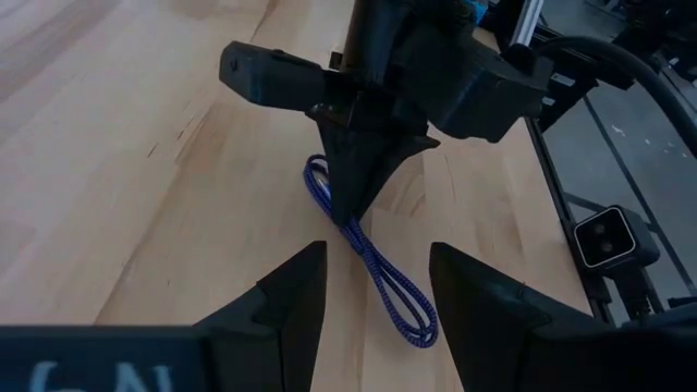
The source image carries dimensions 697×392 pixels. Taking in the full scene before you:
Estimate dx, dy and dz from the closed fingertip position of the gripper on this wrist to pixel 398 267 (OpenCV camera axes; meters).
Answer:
(0.023, 0.029, 0.144)

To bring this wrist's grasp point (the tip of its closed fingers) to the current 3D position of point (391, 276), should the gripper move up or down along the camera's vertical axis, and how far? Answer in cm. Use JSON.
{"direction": "down", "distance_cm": 3.2}

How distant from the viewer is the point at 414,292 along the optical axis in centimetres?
22.9

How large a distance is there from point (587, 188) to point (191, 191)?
241.1 cm

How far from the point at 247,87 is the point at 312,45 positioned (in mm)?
252

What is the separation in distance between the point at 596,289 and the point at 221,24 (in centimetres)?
43.0

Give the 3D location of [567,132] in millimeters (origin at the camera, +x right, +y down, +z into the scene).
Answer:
(1514, -478, 2445)

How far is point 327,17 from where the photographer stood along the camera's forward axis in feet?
1.419

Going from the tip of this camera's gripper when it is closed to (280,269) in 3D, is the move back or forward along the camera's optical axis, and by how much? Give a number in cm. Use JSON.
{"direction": "back", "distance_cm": 2.6}

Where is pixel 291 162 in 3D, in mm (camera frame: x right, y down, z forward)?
(-47, -30, 276)

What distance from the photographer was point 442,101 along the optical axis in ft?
0.532

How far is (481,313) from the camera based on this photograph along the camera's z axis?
0.242 feet

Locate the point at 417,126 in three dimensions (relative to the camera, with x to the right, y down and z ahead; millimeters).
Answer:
(42, -46, 221)

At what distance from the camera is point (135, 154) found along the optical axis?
0.235 meters

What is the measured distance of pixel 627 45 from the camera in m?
0.607

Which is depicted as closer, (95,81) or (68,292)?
(68,292)

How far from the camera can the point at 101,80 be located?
260 mm

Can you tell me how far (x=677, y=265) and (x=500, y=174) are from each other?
93.22 inches

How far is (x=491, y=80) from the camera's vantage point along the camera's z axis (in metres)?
0.153

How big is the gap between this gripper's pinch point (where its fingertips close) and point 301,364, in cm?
4.3

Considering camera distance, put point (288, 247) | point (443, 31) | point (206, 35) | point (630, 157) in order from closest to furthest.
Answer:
1. point (443, 31)
2. point (288, 247)
3. point (206, 35)
4. point (630, 157)

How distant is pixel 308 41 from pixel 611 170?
8.720ft

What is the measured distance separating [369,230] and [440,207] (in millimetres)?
77

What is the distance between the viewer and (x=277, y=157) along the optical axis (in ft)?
0.902

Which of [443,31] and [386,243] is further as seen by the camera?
[386,243]

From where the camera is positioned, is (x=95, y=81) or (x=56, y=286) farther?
(x=95, y=81)

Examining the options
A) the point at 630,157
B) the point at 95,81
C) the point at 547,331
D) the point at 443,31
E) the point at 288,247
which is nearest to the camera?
the point at 547,331
